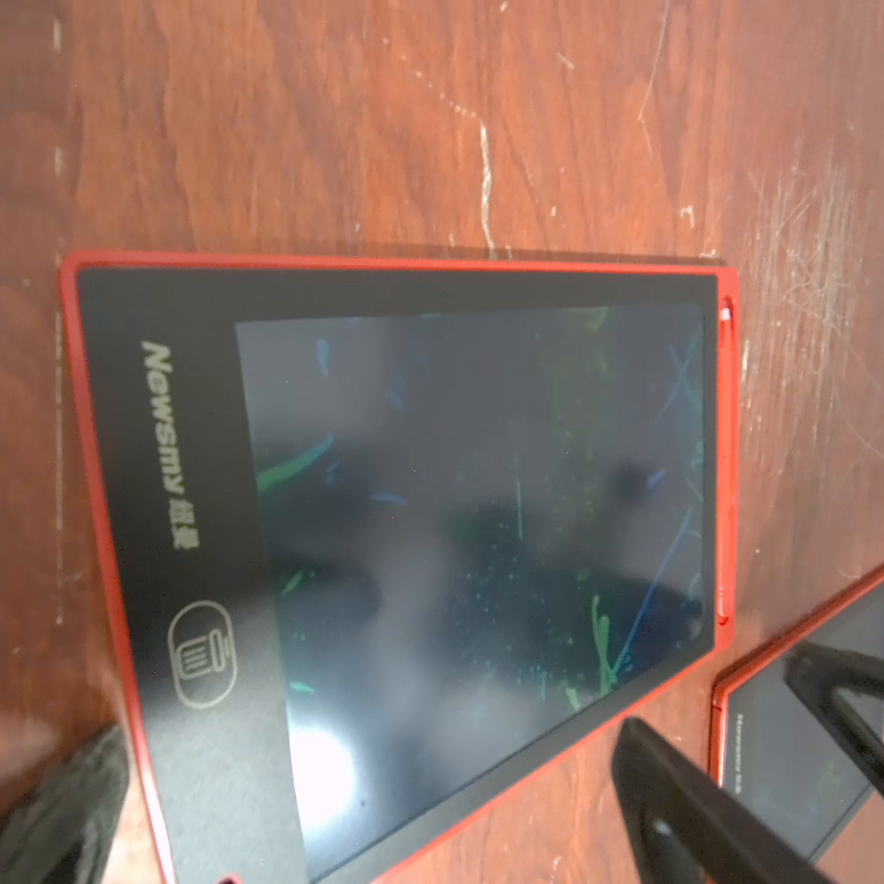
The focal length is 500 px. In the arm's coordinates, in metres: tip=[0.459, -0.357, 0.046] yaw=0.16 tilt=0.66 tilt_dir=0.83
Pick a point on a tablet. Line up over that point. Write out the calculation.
Tablet: pixel (412, 462)
Going straight down, the gripper lands at: (327, 682)
Error right in the picture ≈ 0.023 m
Error up in the picture ≈ 0.046 m
Picture right, in the arm's axes = (cos(yaw), sin(yaw)) = (cos(0.16), sin(0.16)) = (0.987, 0.159)
Picture up, in the arm's axes = (-sin(yaw), cos(yaw)) = (-0.159, 0.987)
Move = error right × picture right + error up × picture up = 0.023 × (0.987, 0.159) + 0.046 × (-0.159, 0.987) = (0.015, 0.049) m
Goal = tip + move = (0.459, -0.357) + (0.015, 0.049) = (0.474, -0.308) m
Distance to move = √(0.015² + 0.049²) = 0.051 m
Lined up before moving (within 0.02 m)? 0.051 ≥ 0.02, so no
